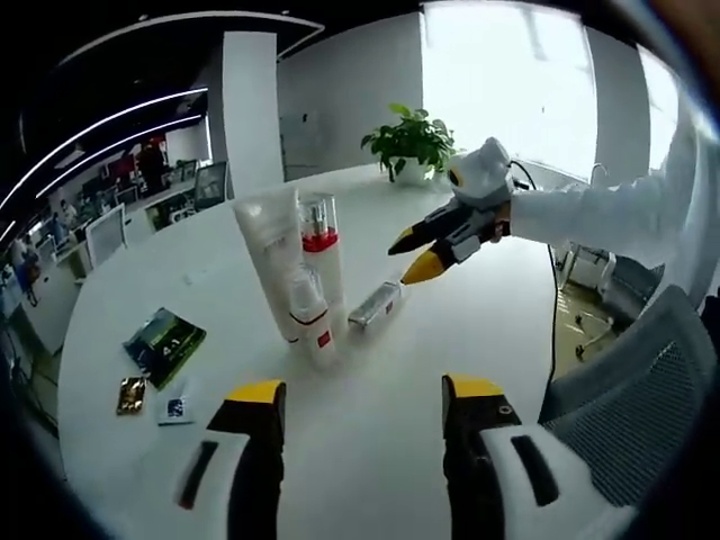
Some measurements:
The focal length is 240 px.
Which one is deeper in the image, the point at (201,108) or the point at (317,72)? point at (201,108)
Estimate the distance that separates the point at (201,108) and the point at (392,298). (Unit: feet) 15.6
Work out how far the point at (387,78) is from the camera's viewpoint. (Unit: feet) 6.4
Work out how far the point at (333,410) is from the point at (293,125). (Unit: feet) 11.9
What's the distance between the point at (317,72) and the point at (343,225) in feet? 10.2
